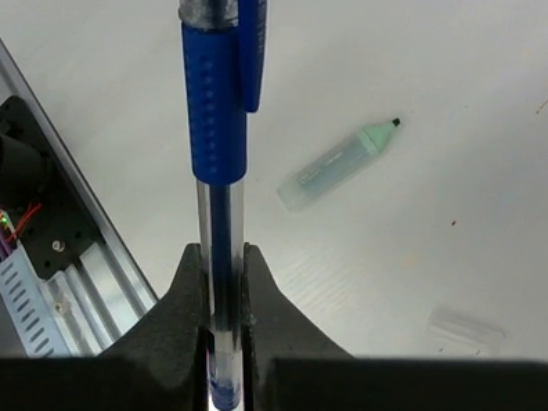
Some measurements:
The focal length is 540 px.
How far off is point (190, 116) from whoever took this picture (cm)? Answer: about 9.7 cm
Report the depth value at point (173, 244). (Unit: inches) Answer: about 17.4 in
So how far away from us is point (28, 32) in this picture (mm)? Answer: about 569 mm
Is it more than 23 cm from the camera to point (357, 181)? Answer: yep
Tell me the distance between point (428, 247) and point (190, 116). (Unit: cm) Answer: about 30.2 cm
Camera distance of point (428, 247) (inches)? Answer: about 14.6 in
